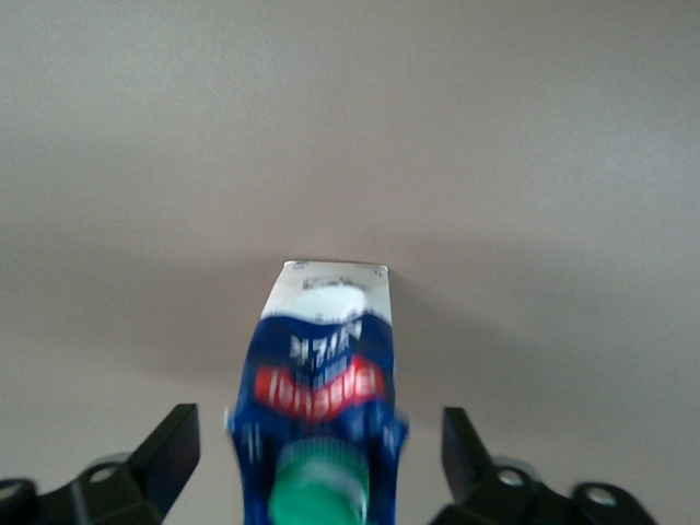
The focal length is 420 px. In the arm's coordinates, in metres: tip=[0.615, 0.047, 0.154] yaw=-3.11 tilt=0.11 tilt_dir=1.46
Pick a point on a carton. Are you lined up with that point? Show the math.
Carton: pixel (327, 361)
Spot straight below the gripper: (324, 418)
Gap right in the image ≈ 0.001 m
Gap up in the image ≈ 0.020 m
Image right, in the arm's axes = (cos(yaw), sin(yaw)) = (cos(-3.11), sin(-3.11)) = (-1.000, -0.032)
Image up, in the arm's axes = (-sin(yaw), cos(yaw)) = (0.032, -1.000)
Move = gap right · image right + gap up · image up = 0.001 · (-1.000, -0.032) + 0.020 · (0.032, -1.000) = (0.000, -0.020) m
New position = tip + move = (0.615, 0.047) + (0.000, -0.020) = (0.615, 0.027) m
Length of the move = √(0.000² + (-0.020)²) = 0.02000 m
Lined up (within 0.02 m)? 0.02000 ≥ 0.02, so no
